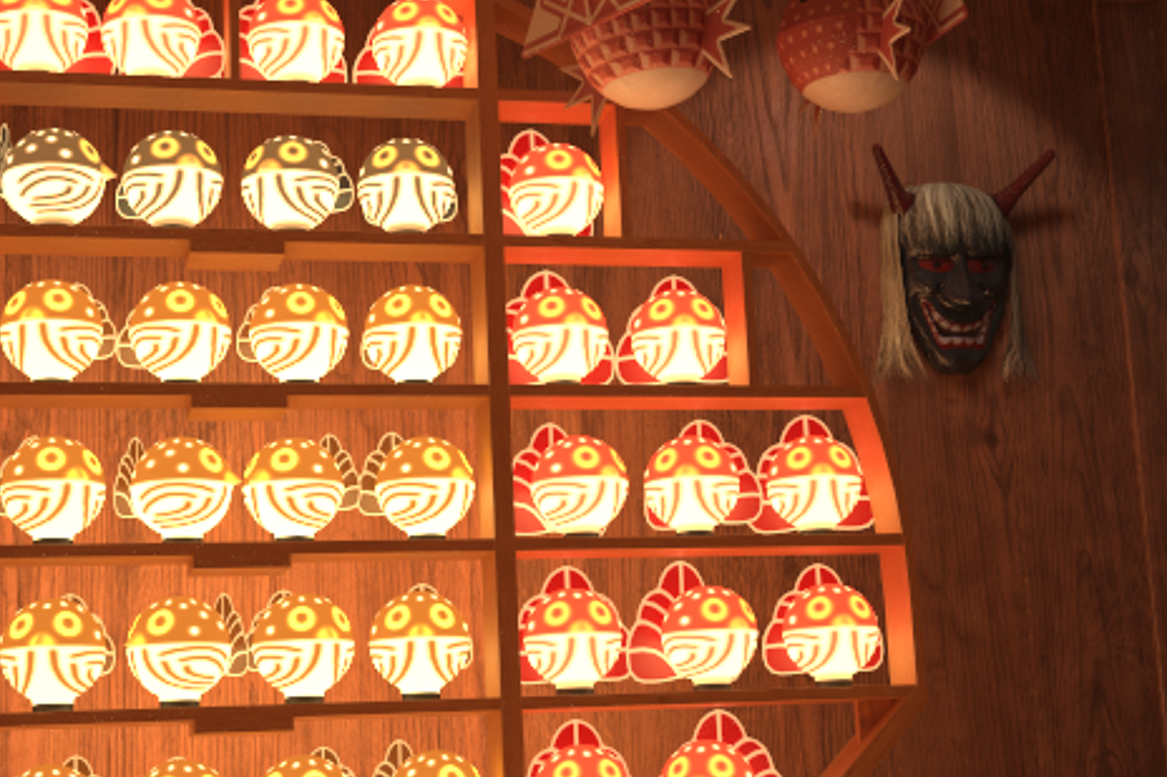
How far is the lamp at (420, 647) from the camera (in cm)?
309.7
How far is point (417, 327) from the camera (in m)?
3.116
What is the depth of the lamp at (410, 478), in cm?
315.0
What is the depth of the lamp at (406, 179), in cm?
323.1
